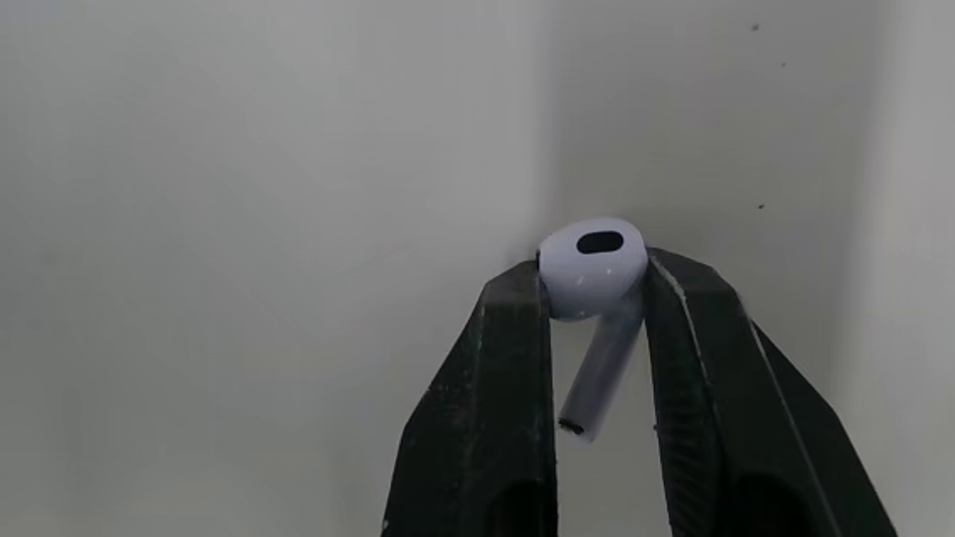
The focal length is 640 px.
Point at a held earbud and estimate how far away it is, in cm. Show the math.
Position in the image: (592, 270)
Edges: (588, 221), (611, 401)
Span in pixels = sqrt((611 - 588)^2 + (401 - 221)^2) = 181 px
Actual span: about 2.8 cm
Depth = focal length * actual span / span in pixels = 640 * 2.8 / 181 = 9.9 cm
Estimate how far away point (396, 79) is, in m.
0.098
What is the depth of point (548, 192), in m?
0.104
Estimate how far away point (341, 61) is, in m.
0.098
